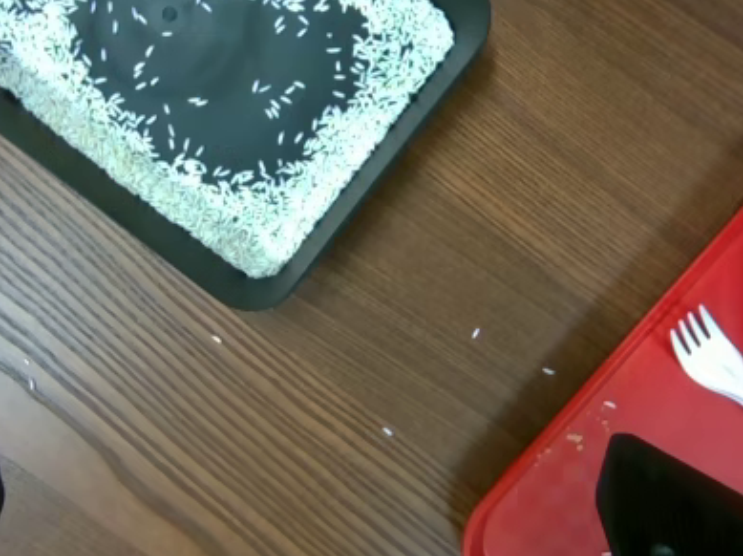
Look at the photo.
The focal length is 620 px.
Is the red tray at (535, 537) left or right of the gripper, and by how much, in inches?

right by 5.1

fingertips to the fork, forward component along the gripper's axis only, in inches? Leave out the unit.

7.5

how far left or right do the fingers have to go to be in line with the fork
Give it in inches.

right by 8.3

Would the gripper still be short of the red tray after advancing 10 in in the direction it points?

no

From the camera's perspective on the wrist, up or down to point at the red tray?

down

